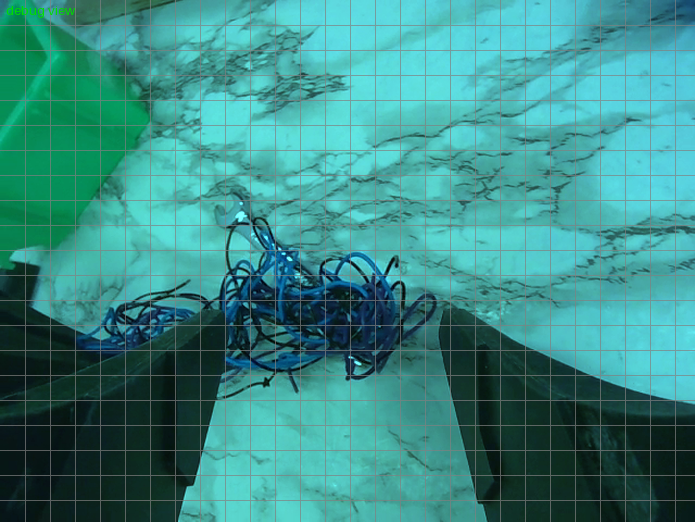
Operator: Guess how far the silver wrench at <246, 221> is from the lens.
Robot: 10.5 inches.
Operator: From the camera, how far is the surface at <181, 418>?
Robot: 4.2 inches.
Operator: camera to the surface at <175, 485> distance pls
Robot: 4.1 inches.
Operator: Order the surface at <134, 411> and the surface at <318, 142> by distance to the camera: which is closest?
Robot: The surface at <134, 411>.
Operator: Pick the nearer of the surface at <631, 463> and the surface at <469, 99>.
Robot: The surface at <631, 463>.
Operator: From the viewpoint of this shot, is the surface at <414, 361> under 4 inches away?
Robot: No.
